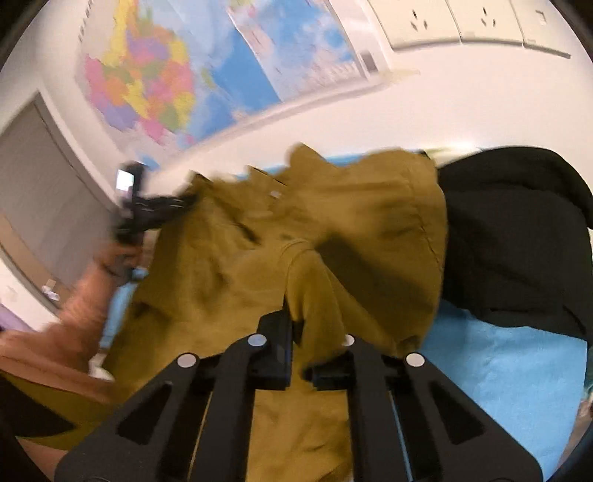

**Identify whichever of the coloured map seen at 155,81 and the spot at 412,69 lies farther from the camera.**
The coloured map seen at 155,81

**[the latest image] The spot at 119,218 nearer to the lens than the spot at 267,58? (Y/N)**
N

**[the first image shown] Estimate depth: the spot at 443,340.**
Approximately 14.8 centimetres

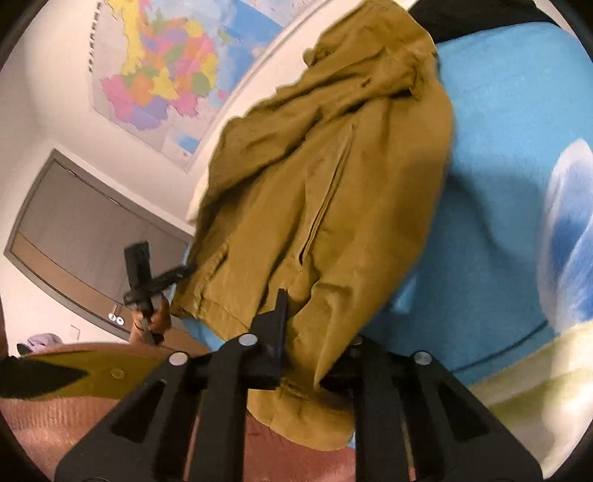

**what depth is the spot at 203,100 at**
Approximately 54.8 centimetres

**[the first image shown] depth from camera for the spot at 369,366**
Approximately 6.6 centimetres

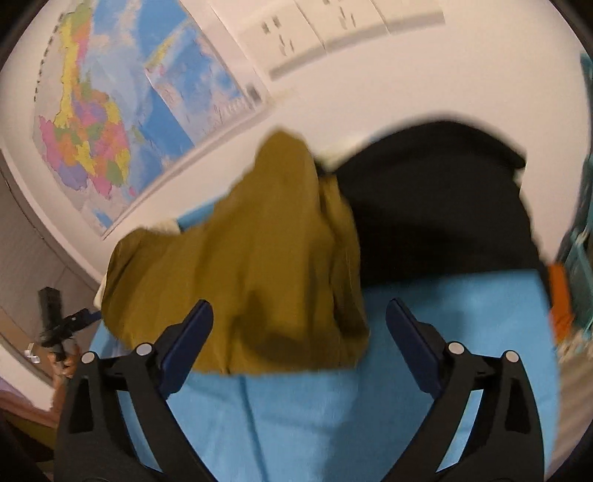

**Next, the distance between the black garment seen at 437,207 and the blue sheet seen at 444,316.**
Approximately 9.5 centimetres

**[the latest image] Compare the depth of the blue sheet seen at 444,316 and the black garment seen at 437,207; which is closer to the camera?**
The blue sheet

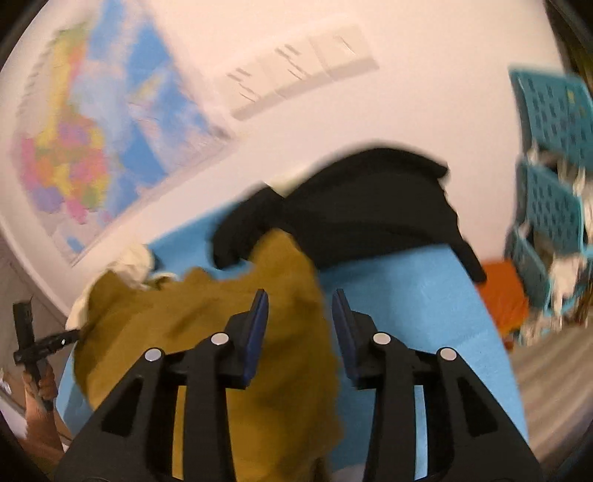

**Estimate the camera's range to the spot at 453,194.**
Approximately 42.3 centimetres

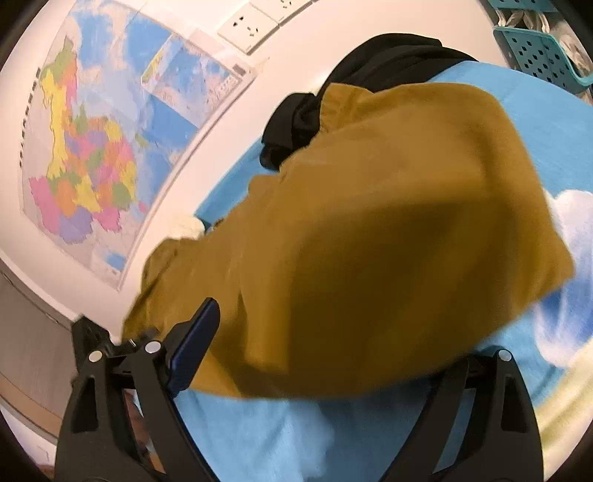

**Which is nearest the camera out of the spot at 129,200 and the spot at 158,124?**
The spot at 158,124

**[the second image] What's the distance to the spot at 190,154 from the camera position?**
Approximately 81.6 centimetres

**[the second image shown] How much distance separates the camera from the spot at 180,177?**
Approximately 100.3 centimetres

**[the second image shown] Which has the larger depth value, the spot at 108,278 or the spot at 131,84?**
The spot at 108,278

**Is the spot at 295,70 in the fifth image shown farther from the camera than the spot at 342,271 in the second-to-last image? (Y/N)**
Y

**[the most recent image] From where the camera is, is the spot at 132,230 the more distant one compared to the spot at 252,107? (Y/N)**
Y

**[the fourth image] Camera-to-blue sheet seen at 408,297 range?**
Approximately 15.9 centimetres

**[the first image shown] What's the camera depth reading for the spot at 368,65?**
Approximately 20.3 centimetres

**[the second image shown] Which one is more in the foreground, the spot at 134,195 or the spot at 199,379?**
The spot at 199,379

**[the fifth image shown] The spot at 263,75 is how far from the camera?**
Approximately 35.7 centimetres

